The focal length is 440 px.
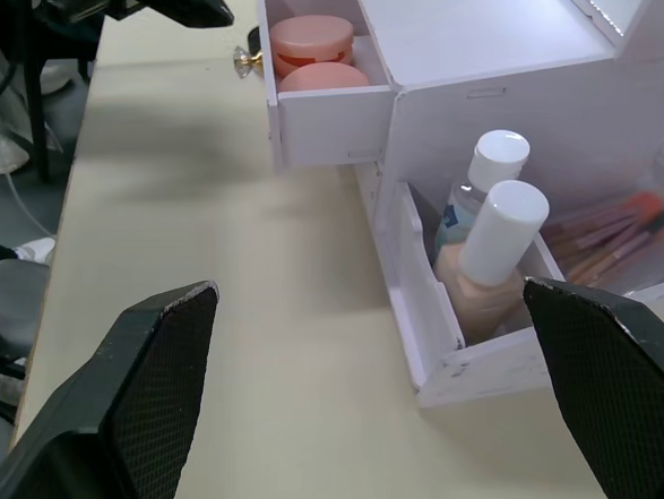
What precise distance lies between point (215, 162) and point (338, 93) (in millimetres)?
165

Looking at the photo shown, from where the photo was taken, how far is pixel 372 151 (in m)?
0.25

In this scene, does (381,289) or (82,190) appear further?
(82,190)

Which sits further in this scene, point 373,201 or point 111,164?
point 111,164

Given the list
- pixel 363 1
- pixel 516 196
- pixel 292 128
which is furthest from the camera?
pixel 363 1

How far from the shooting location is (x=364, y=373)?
259 millimetres

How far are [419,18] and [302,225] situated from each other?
149 mm

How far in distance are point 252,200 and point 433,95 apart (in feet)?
0.53

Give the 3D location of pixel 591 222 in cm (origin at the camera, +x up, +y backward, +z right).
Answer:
(1.8, -29.0, 16.8)

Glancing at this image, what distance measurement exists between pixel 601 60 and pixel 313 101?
0.464ft

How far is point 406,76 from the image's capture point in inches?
8.69

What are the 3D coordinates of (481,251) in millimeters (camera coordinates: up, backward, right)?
(-1, -194, 64)

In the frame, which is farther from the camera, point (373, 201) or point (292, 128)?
point (373, 201)

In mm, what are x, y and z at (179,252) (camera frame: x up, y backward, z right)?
(-2, -305, -103)

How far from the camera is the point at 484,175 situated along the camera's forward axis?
0.672 feet

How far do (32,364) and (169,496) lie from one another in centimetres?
24.0

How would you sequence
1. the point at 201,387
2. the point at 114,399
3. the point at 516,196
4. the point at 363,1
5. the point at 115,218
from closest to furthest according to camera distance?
the point at 114,399
the point at 201,387
the point at 516,196
the point at 363,1
the point at 115,218

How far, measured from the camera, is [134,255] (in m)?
0.30

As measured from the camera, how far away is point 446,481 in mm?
228

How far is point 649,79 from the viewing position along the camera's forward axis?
0.761 feet

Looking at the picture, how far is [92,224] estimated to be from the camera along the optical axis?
31.9 cm

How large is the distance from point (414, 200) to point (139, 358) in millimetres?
224

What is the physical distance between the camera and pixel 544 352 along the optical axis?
9.4 centimetres
